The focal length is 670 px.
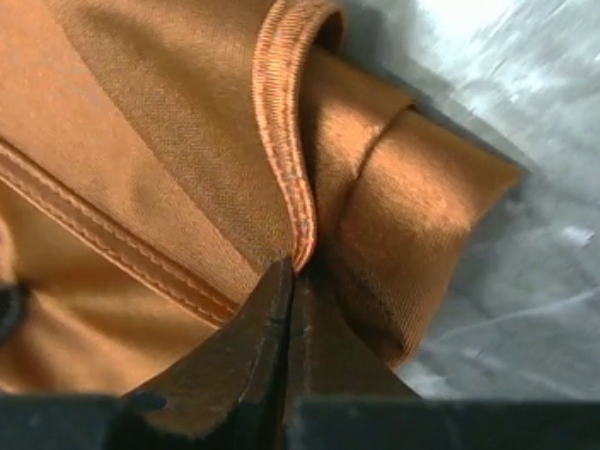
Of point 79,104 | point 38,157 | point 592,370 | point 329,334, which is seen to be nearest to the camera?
point 329,334

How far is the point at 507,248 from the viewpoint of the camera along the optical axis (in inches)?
4.82

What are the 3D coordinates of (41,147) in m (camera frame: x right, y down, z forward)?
(-0.068, -0.021, 0.177)

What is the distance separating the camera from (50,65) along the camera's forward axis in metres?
0.16

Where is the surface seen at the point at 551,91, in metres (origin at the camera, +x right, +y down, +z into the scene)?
(0.040, -0.021, 0.105)

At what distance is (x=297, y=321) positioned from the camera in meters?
0.11

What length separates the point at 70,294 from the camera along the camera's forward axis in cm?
20.2

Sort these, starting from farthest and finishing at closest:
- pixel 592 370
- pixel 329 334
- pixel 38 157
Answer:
pixel 38 157 > pixel 592 370 > pixel 329 334

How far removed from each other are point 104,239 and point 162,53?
6.6 centimetres

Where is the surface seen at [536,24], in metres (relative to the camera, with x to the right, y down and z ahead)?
(0.037, -0.031, 0.101)

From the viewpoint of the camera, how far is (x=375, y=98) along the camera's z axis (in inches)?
4.56

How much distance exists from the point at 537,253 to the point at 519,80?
32 millimetres

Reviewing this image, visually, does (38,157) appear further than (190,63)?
Yes

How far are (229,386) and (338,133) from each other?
52 millimetres

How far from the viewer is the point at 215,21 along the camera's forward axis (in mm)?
117

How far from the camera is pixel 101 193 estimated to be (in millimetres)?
172

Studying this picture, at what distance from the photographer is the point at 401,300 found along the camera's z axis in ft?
0.42

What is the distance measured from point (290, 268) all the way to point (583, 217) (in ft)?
0.19

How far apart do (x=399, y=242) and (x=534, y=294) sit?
28 mm

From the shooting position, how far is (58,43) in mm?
152
